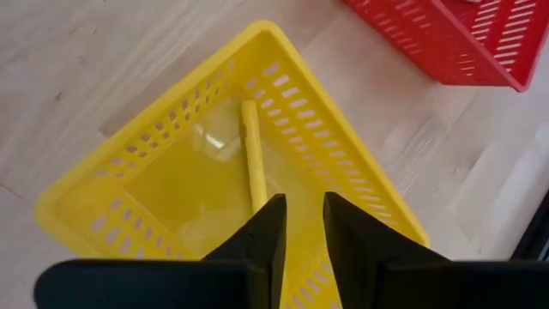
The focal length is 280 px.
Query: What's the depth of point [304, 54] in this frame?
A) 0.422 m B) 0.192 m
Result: B) 0.192 m
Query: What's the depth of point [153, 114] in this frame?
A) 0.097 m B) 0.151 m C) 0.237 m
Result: A) 0.097 m
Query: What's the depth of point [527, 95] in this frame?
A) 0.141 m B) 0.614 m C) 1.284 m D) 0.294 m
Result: D) 0.294 m
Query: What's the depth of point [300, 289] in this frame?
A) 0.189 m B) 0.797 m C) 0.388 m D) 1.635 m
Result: A) 0.189 m
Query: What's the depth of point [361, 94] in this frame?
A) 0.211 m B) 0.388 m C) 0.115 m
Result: A) 0.211 m
